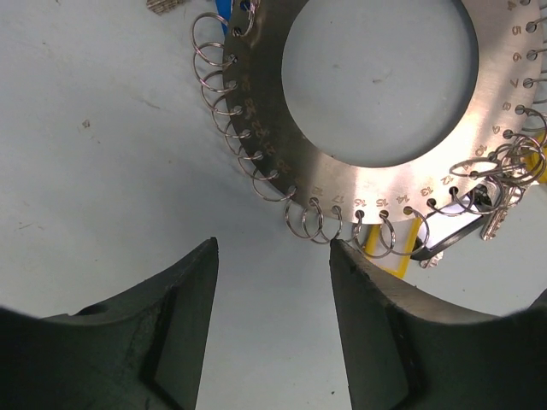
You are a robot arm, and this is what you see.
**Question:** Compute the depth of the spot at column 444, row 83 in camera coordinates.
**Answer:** roughly 15.4 centimeters

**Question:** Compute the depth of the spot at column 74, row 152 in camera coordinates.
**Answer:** roughly 17.3 centimeters

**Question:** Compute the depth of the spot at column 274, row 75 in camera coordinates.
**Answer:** roughly 15.4 centimeters

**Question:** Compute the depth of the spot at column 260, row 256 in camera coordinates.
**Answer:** roughly 18.0 centimeters

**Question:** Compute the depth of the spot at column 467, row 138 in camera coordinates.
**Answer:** roughly 15.4 centimeters

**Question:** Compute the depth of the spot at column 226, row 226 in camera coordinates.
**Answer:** roughly 17.7 centimeters

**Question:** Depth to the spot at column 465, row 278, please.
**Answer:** roughly 17.7 centimeters

